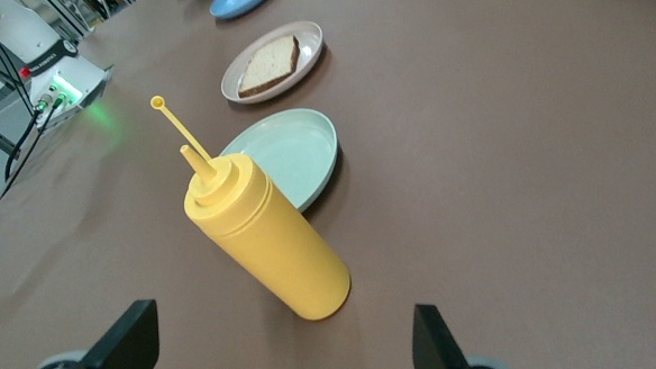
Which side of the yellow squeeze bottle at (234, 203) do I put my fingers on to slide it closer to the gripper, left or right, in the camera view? left
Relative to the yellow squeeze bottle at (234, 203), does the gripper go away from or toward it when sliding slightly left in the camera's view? toward
